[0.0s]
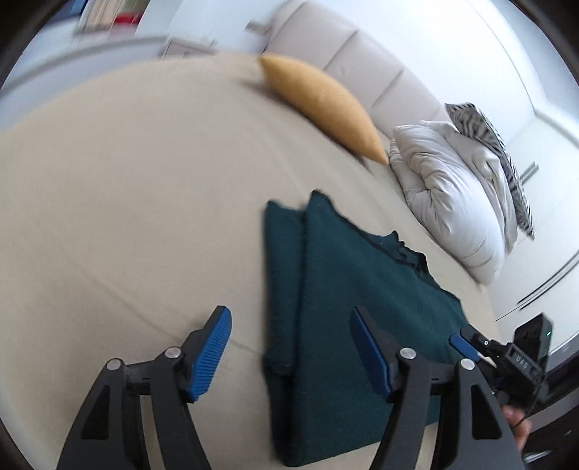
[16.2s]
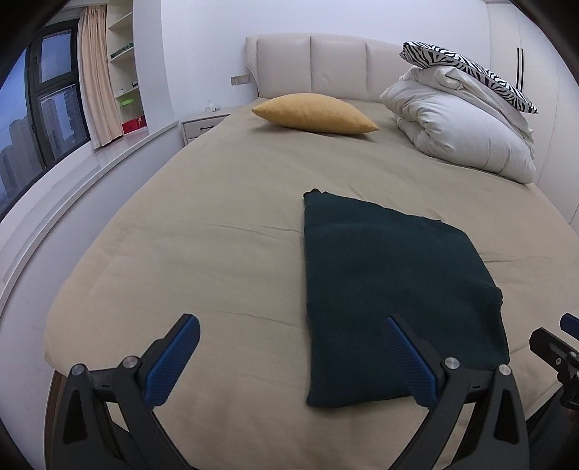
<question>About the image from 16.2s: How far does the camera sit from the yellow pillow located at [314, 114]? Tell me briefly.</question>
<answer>61.4 cm or so.</answer>
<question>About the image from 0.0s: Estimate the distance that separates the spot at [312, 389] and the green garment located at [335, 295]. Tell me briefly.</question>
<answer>Best guess: 8.3 cm.</answer>
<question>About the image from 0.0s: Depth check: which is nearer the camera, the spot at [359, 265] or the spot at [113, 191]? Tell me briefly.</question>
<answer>The spot at [113, 191] is closer.</answer>
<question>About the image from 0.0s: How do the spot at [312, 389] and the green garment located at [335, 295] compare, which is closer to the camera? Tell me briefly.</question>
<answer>The spot at [312, 389] is nearer.</answer>
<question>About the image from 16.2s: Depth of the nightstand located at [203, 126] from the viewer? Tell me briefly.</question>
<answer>145.9 cm.</answer>
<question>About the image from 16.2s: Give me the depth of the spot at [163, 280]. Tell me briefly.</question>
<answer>It's 23.3 cm away.</answer>
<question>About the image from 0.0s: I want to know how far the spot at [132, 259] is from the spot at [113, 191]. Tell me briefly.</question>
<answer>Looks like 6.2 cm.</answer>
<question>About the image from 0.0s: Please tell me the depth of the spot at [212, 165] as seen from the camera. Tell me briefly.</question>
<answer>That's 19.8 cm.</answer>
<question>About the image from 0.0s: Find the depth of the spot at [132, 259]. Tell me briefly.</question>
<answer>Depth: 11.1 cm.</answer>
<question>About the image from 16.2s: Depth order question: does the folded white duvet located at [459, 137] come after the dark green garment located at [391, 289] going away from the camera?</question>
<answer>Yes</answer>
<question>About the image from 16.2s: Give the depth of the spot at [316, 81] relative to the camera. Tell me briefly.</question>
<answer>134.5 cm.</answer>
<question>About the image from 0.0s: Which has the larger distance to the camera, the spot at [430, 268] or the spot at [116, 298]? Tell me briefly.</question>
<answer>I'd go with the spot at [430, 268].</answer>
